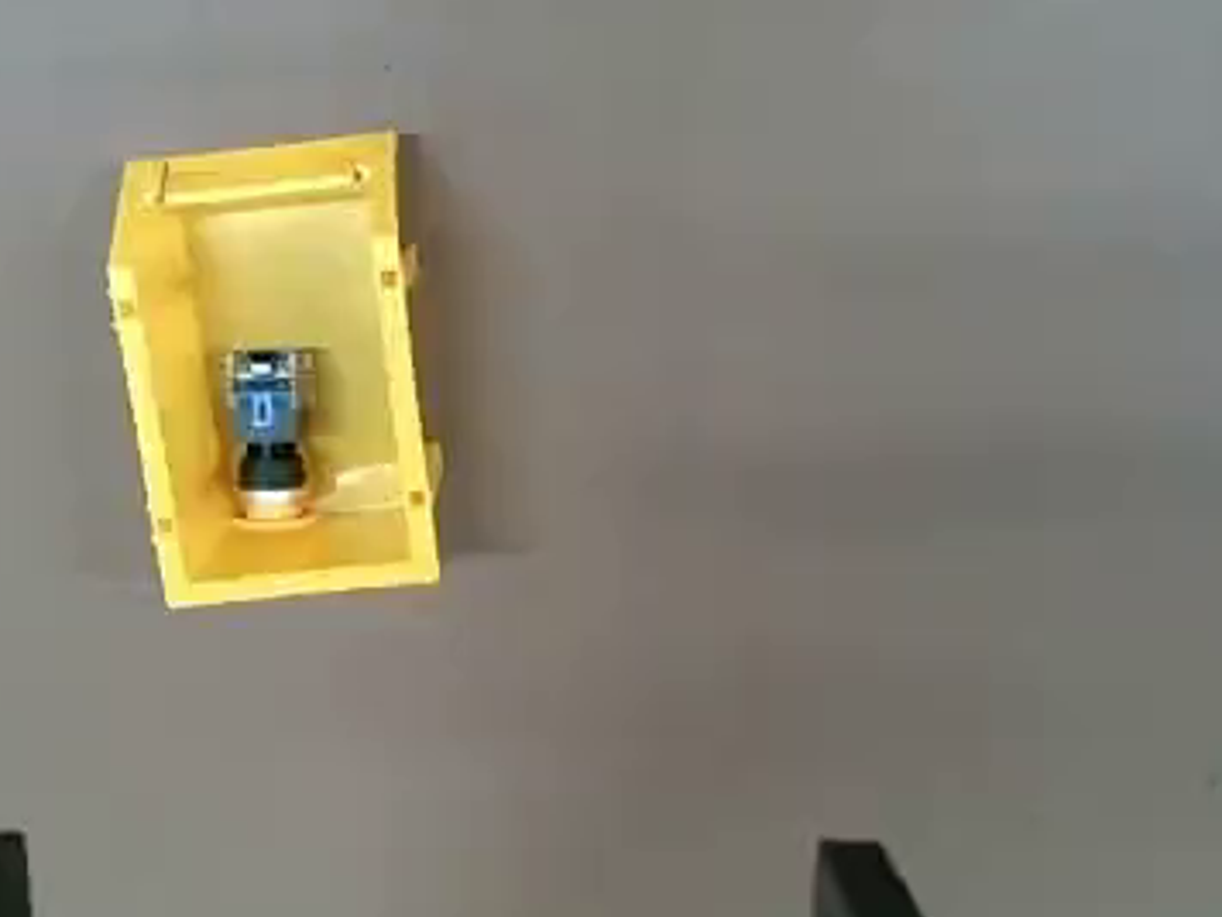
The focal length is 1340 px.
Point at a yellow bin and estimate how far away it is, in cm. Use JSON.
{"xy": [176, 530], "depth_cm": 52.7}
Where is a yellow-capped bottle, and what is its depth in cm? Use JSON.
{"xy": [266, 434], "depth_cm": 56.1}
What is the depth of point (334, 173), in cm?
53.2
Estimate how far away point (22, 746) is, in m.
0.643
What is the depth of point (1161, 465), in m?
0.603
